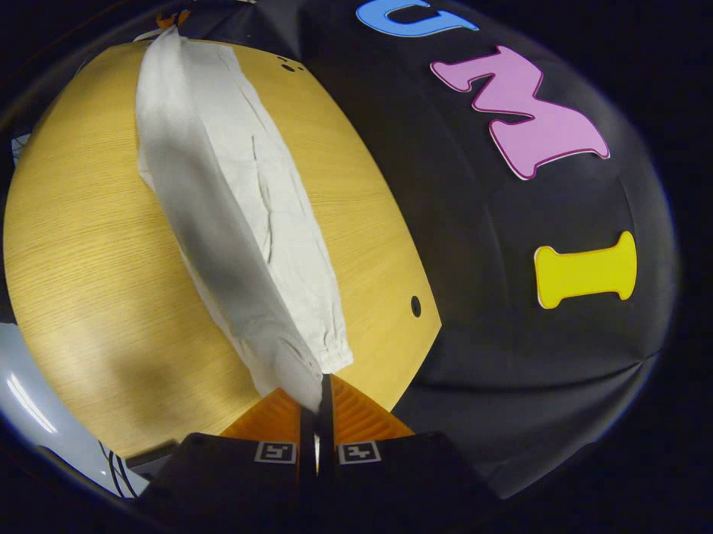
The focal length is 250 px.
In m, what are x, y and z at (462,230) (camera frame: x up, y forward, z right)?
(0.098, 0.551, 0.261)

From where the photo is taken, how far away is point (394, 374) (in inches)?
18.04

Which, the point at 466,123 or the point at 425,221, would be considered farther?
the point at 425,221

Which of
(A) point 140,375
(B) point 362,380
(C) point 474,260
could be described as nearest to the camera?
(A) point 140,375

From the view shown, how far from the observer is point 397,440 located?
63 millimetres

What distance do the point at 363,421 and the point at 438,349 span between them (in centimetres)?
72.2

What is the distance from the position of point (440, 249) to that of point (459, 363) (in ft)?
1.36

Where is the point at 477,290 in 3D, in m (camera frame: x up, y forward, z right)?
(-0.066, 0.580, 0.322)

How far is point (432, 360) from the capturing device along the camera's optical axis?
725mm

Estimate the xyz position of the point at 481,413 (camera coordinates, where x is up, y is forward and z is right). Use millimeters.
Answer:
(-471, 522, 394)

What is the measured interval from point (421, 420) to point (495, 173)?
2.459 feet

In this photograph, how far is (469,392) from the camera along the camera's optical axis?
0.60m

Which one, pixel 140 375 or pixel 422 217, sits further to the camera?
pixel 422 217

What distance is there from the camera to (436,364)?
28.31 inches

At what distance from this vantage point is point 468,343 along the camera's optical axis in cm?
65.2

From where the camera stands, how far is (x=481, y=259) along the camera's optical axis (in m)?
0.54

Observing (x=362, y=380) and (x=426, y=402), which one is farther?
(x=426, y=402)

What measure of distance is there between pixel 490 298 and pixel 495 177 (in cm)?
33.4

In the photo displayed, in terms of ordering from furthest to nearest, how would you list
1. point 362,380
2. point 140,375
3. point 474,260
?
point 474,260, point 362,380, point 140,375

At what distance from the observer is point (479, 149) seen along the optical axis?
16.76 inches

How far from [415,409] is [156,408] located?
69.9 cm

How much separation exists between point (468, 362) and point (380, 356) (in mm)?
405

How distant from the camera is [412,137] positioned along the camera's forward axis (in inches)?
20.35
